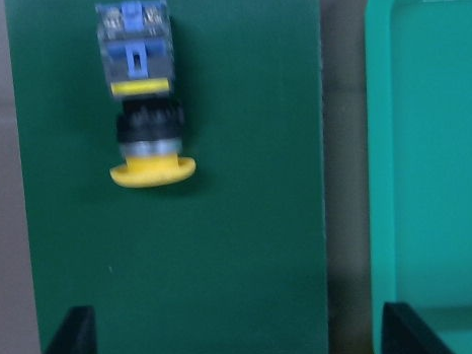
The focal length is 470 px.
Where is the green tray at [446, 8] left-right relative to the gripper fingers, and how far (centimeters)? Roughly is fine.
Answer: 14 cm to the right
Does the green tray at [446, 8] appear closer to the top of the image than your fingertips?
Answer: yes
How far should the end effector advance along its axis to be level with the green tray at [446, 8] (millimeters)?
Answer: 138 mm
